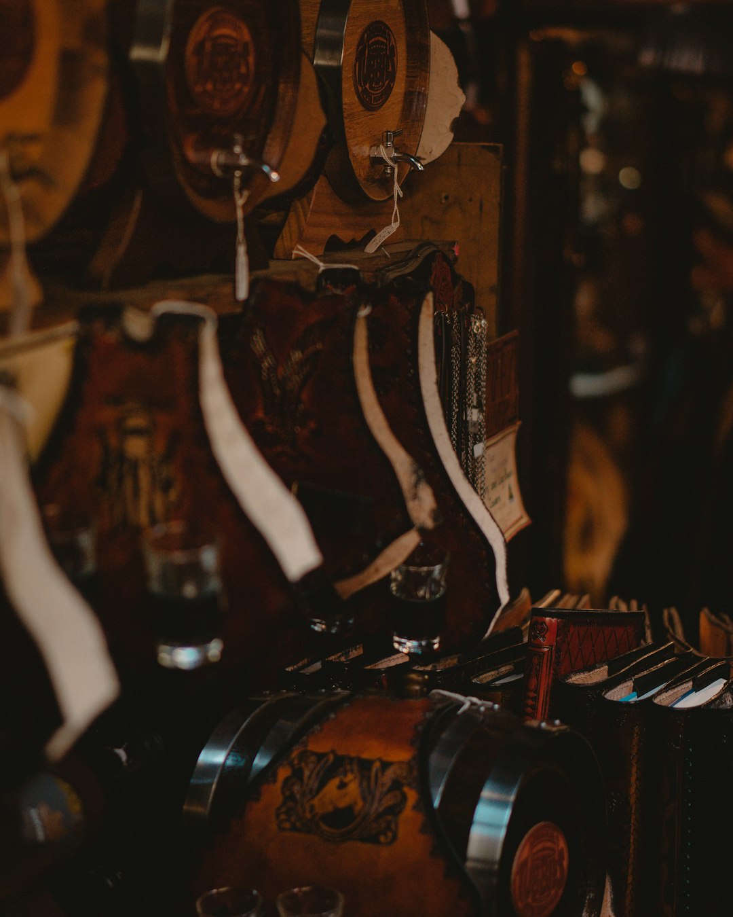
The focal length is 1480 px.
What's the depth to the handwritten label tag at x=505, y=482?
41 in
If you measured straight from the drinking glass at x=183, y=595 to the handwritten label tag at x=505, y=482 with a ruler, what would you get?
17 in
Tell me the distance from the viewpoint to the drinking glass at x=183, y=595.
25 in
